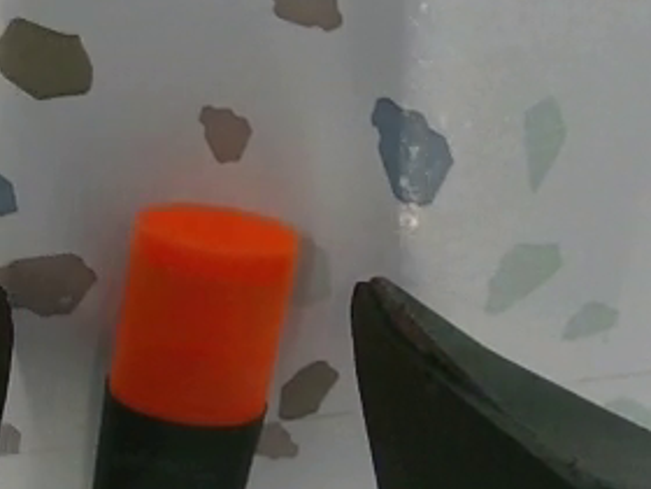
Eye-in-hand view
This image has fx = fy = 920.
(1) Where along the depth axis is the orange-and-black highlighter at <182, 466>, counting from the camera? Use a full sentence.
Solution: Measured from the camera, the orange-and-black highlighter at <182, 466> is 6.0 inches away.
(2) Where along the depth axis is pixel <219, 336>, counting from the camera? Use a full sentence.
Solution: Measured from the camera, pixel <219, 336> is 5.7 inches away.
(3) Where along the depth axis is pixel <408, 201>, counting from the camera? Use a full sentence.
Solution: Measured from the camera, pixel <408, 201> is 6.1 inches away.
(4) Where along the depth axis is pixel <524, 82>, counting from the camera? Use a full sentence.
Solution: Measured from the camera, pixel <524, 82> is 5.9 inches away.
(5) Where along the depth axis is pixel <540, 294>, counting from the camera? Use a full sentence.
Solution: Measured from the camera, pixel <540, 294> is 6.6 inches away.
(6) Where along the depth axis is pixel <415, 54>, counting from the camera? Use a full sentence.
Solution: Measured from the camera, pixel <415, 54> is 5.7 inches away.
